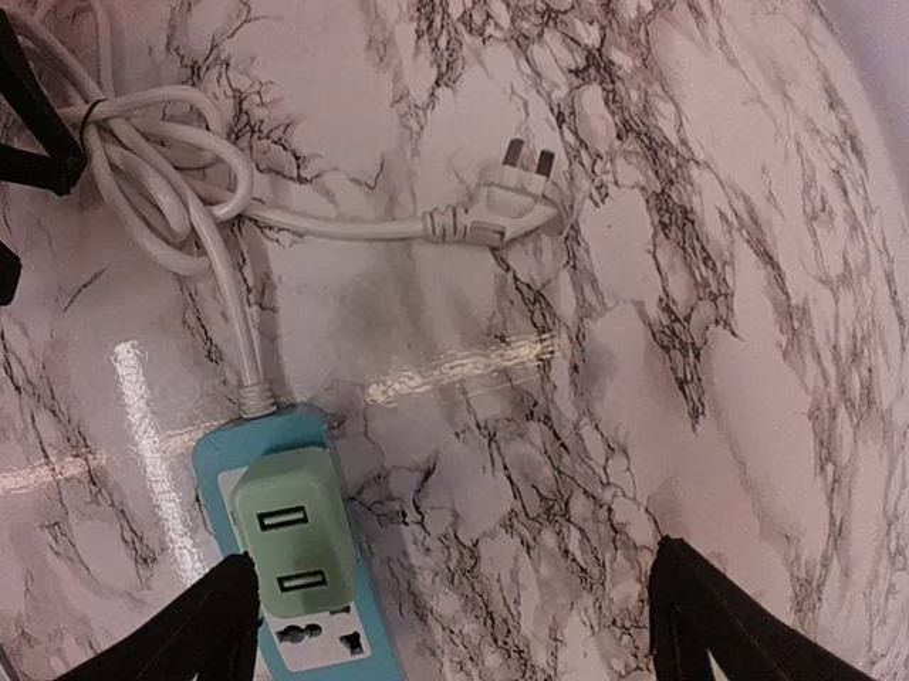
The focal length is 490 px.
Of the teal power strip @ 232,447 and the plug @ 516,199, the object with the smaller distance to the gripper's fingertips is the teal power strip.
From the green adapter, the jaws are off to the right as seen in the photo.
Relative to the gripper, the white power strip @ 314,641 is on the left.
In terms of distance from the viewer, the plug is, compared with the green adapter, farther.
The vertical direction in the picture that takes the green adapter to the white power strip @ 314,641 is down.
